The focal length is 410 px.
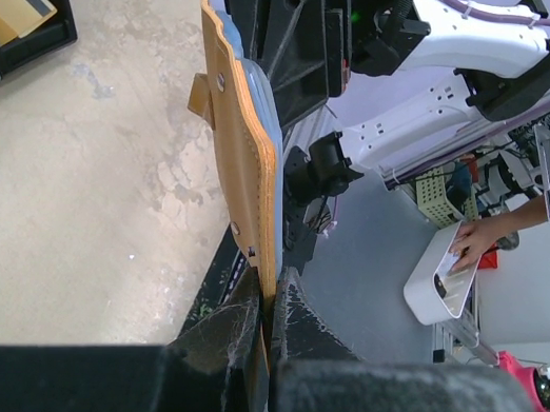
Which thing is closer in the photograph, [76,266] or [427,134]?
[76,266]

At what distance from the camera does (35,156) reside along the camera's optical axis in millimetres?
468

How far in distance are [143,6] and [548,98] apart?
29.87 inches

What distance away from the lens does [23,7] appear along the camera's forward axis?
0.480 metres

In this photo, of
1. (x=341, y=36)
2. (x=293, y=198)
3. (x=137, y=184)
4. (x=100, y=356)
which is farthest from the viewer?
(x=293, y=198)

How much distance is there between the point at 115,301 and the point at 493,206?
142.5 cm

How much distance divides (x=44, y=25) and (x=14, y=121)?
4.89 inches

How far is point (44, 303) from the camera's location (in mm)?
417

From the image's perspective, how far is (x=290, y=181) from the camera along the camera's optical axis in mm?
720

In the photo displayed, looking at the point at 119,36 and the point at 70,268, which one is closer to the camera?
the point at 70,268

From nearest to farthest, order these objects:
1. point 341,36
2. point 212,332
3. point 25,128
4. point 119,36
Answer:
point 212,332 → point 341,36 → point 25,128 → point 119,36

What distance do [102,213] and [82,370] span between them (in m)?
0.499

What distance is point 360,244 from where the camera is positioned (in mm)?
834

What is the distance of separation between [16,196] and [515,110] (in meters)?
0.585

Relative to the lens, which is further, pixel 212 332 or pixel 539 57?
pixel 539 57

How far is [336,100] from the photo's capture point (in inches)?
36.93

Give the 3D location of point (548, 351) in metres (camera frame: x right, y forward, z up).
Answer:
(1.574, 2.248, -0.838)

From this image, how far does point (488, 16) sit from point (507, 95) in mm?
122

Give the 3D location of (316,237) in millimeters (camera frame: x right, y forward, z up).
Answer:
(76, 738, -57)

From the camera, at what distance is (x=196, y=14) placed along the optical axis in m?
0.762

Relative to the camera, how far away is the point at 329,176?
2.110ft

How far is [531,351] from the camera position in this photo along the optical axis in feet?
7.591

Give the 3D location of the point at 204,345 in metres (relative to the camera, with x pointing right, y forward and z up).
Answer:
(-0.013, 0.079, -0.027)
